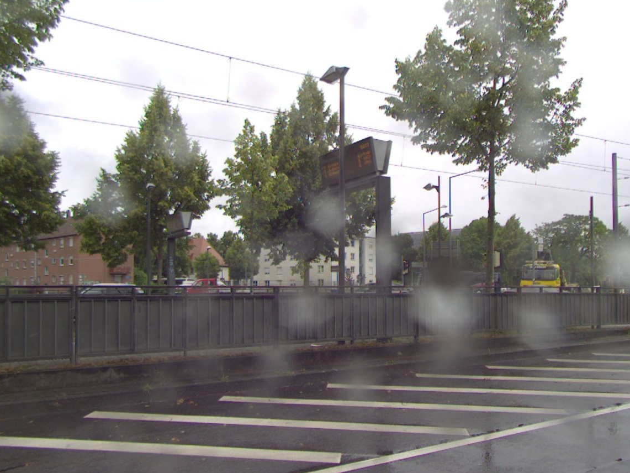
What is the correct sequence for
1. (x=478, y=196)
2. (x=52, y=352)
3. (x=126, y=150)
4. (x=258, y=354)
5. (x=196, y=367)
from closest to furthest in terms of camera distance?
(x=52, y=352) < (x=196, y=367) < (x=258, y=354) < (x=478, y=196) < (x=126, y=150)

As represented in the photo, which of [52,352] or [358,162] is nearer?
[52,352]

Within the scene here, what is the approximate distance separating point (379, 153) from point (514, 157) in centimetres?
331

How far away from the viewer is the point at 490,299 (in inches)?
425

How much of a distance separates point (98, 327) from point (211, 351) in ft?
5.18

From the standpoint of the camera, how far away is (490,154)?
11.7m

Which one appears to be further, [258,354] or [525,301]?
[525,301]

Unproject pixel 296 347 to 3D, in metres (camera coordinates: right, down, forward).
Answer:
(-0.29, 1.64, 8.28)

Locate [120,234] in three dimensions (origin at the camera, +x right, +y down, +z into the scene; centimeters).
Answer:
(-1096, -8, 3052)

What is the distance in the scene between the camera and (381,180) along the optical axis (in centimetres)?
959

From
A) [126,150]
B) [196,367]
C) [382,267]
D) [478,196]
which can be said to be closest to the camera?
[196,367]

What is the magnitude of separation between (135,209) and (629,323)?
76.2 ft

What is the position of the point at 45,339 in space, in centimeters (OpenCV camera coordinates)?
(-326, 119, 646)

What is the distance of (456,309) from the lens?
10229 millimetres

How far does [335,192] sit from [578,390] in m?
4.58

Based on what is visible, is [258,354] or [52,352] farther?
[258,354]

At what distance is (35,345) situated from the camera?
6.35 metres

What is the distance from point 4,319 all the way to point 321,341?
14.6 ft

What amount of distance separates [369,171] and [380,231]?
1098 mm

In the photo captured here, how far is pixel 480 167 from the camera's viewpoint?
1177 centimetres

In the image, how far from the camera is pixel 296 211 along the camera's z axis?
35.3 m

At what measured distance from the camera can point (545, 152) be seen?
37.0 feet

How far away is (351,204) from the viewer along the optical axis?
1492 inches
